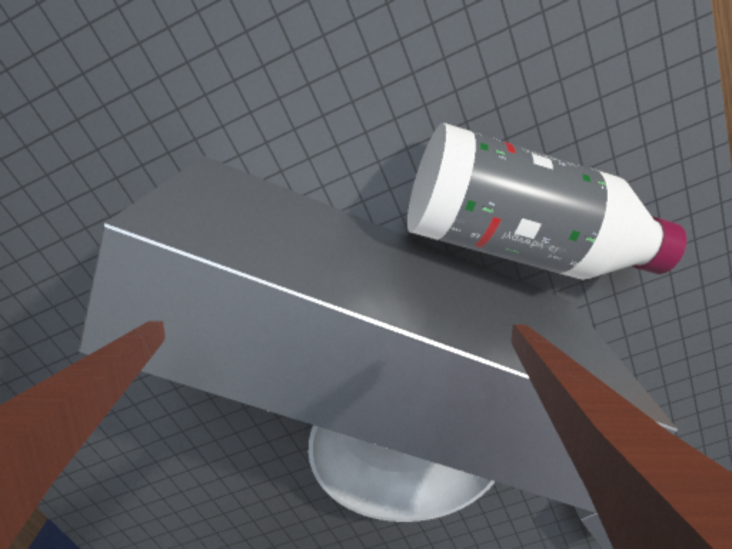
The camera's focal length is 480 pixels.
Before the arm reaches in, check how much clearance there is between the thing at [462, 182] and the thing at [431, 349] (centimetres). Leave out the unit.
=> 1.3
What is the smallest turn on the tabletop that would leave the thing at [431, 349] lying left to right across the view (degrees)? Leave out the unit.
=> 23
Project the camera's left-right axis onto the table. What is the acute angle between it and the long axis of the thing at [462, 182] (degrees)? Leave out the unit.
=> 16
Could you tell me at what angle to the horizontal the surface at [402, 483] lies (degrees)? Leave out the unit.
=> 40
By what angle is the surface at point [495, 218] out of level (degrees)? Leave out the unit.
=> 6
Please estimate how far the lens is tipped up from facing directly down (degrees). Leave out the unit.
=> 25
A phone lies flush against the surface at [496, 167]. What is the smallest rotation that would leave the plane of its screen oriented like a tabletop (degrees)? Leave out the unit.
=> 41
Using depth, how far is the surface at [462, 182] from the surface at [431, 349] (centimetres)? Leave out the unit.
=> 8.4
